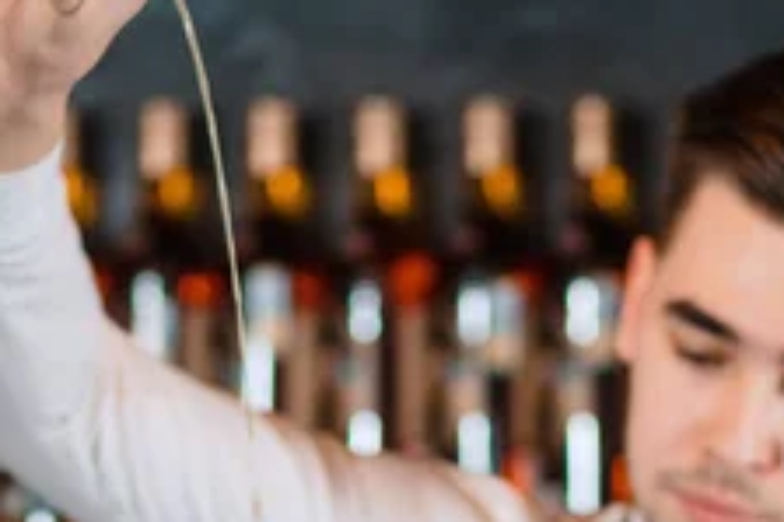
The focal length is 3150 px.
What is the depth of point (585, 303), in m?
2.662
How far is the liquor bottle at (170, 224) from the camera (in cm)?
272.1
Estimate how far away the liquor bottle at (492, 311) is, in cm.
266.2
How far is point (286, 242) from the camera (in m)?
2.668
